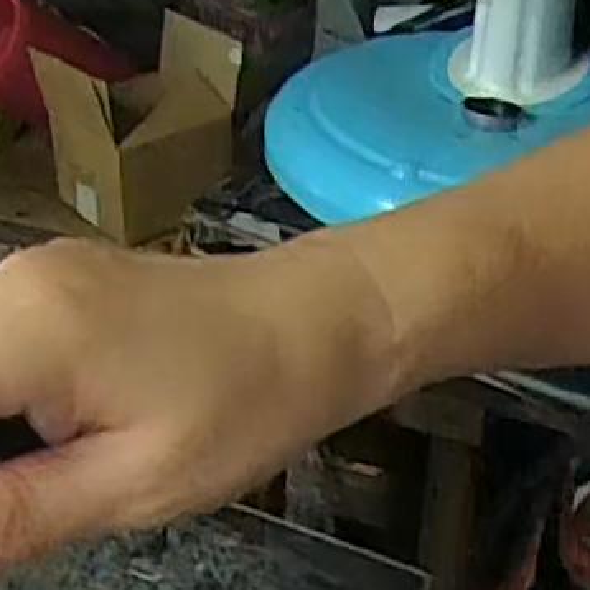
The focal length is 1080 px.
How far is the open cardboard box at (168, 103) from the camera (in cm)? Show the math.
Edges: (165, 10), (165, 231)
Physical span ~ 22.0 cm
Span in the image = 231 - 10 = 221 px
Distance = focal length * physical span / span in the image = 1080 * 22.0 / 221 = 107.5 cm
